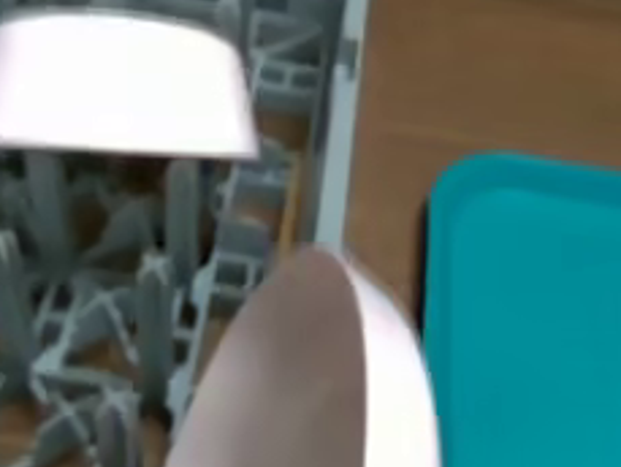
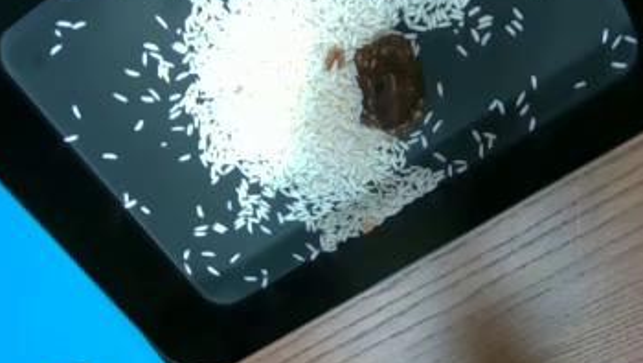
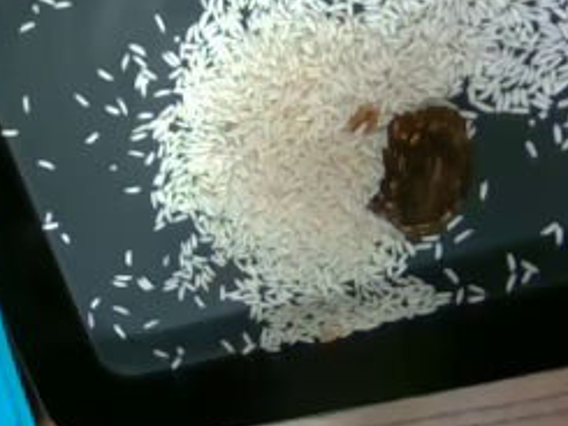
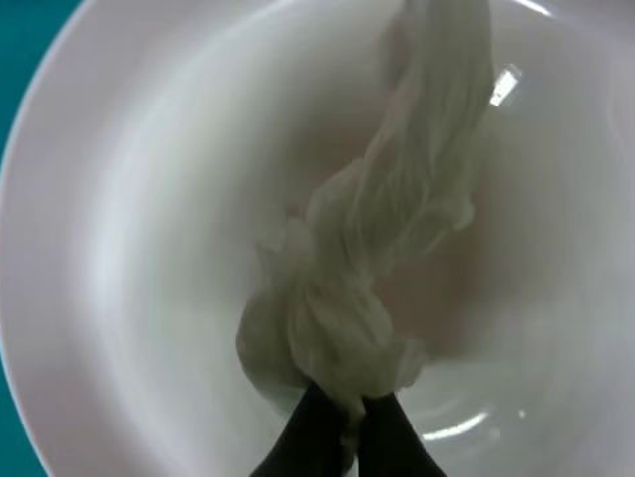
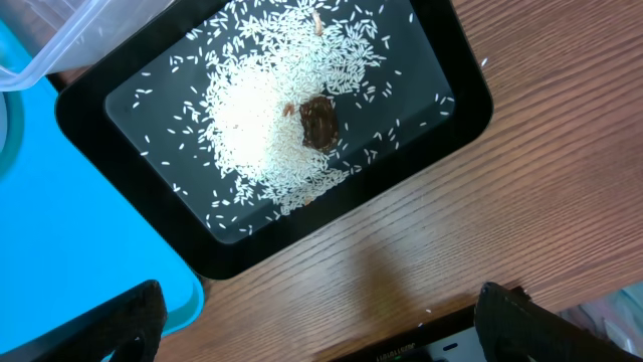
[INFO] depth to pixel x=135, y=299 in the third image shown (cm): 30.1
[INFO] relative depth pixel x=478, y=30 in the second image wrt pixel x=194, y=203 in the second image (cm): -4.2
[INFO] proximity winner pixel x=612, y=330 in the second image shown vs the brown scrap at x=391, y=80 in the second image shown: brown scrap at x=391, y=80 in the second image shown
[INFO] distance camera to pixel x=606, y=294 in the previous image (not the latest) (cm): 8.1
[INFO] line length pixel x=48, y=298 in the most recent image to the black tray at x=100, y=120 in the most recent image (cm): 20.8
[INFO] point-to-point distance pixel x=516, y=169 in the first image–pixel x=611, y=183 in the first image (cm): 5.4
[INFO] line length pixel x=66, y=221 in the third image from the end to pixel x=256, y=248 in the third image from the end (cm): 7.6
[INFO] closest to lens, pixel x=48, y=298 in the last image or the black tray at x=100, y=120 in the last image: black tray at x=100, y=120 in the last image
